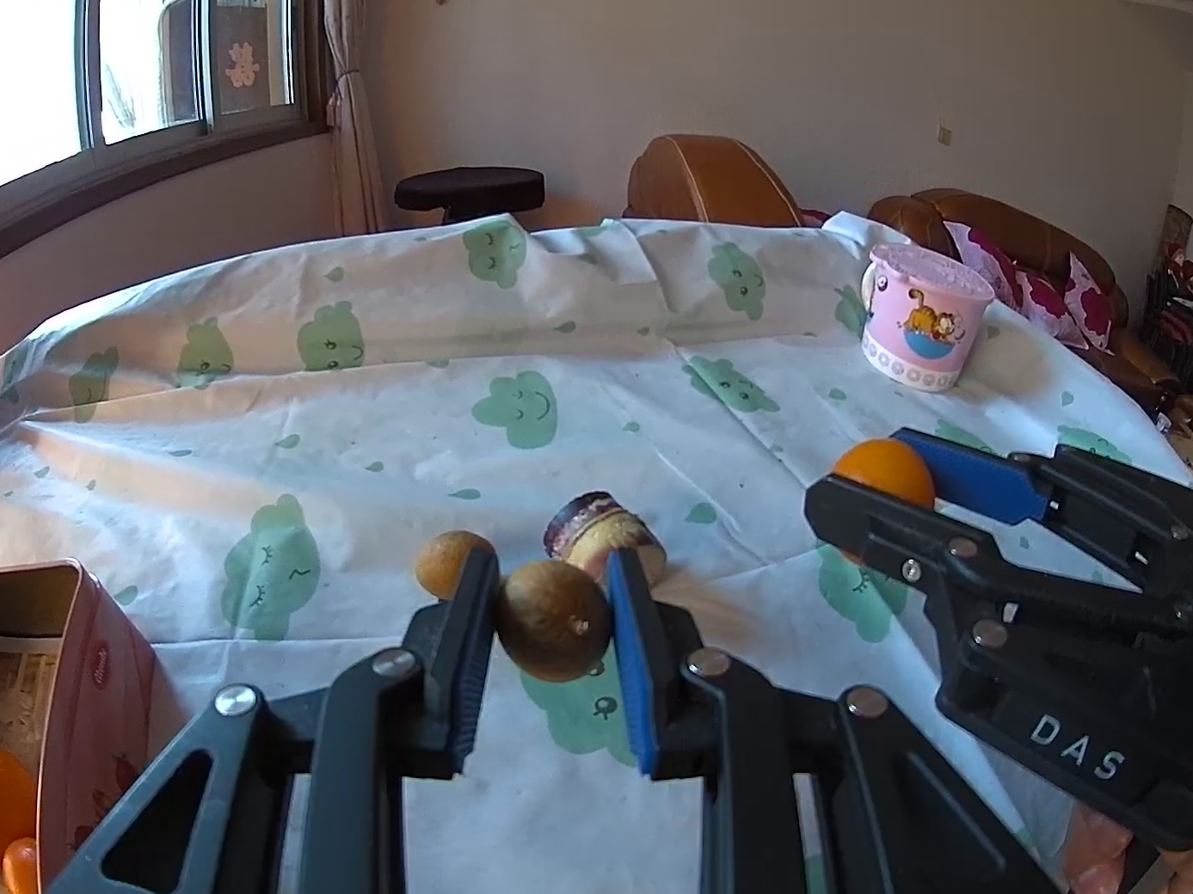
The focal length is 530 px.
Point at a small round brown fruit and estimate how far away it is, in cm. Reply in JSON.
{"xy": [555, 621], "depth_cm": 10.0}
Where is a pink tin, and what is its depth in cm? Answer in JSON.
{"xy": [922, 298], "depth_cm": 27.5}
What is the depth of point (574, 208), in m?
2.279
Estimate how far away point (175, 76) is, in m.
1.030
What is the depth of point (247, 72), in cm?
136.8
